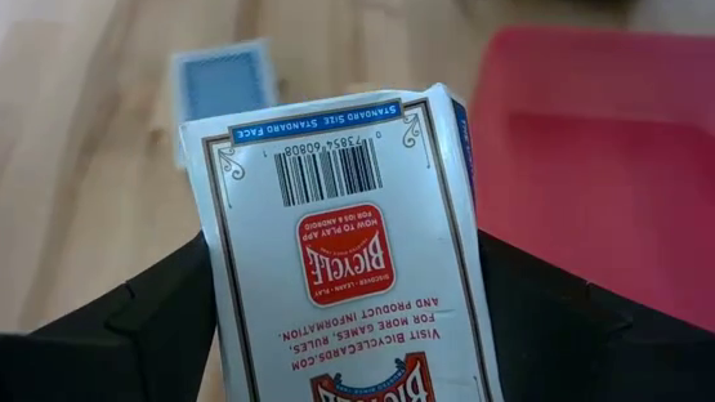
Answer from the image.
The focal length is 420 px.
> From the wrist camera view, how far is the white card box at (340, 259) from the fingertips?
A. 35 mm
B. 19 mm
B
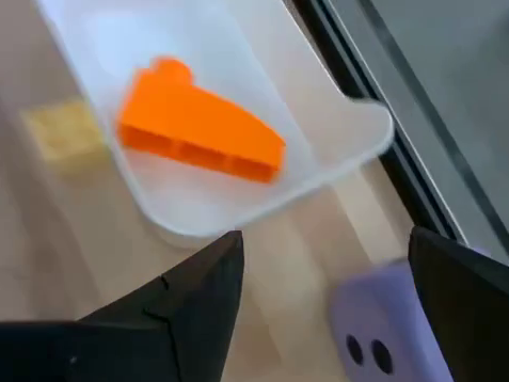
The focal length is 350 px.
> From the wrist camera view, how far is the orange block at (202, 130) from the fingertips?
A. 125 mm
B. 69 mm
A
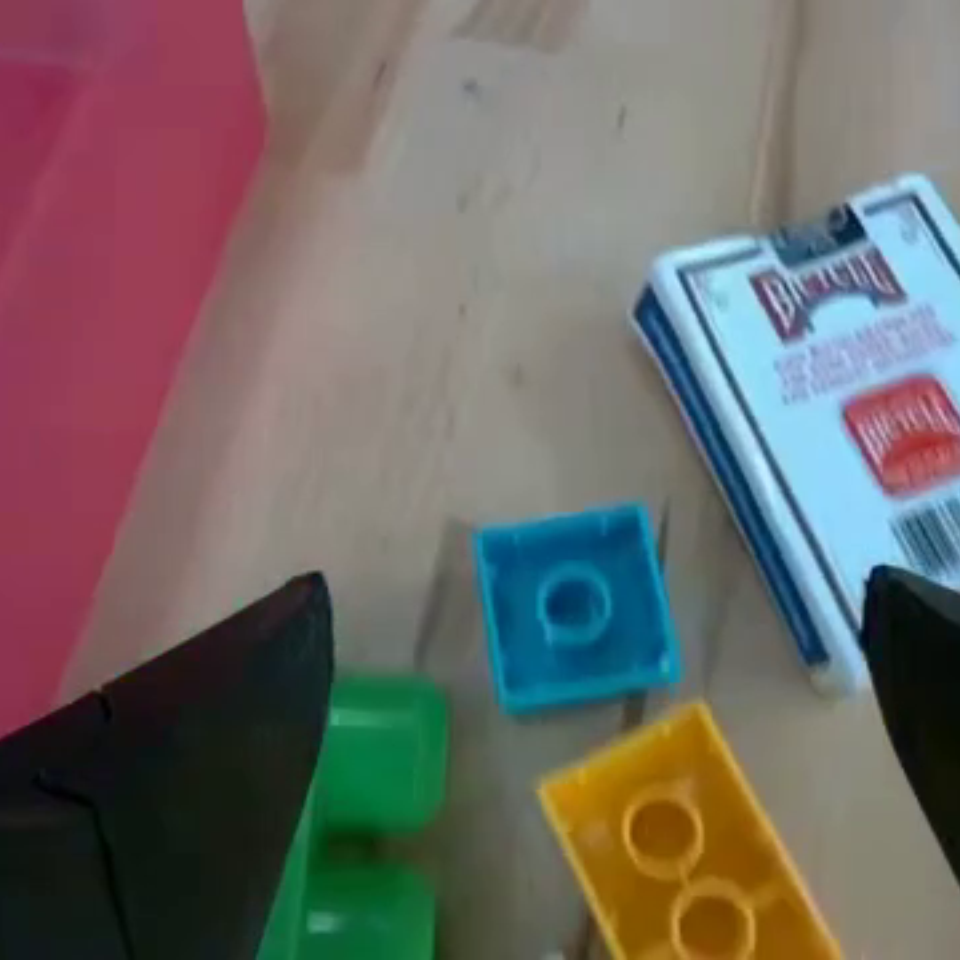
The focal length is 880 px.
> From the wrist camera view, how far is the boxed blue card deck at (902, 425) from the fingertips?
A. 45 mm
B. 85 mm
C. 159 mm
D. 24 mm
B
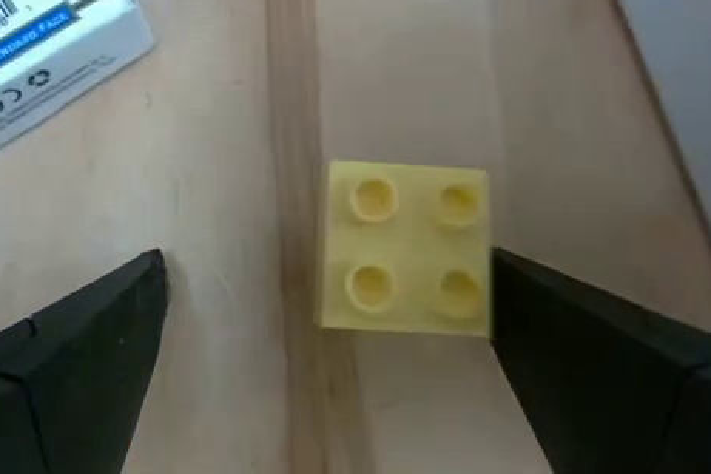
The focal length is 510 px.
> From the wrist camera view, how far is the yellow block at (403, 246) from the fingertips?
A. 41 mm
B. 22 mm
B
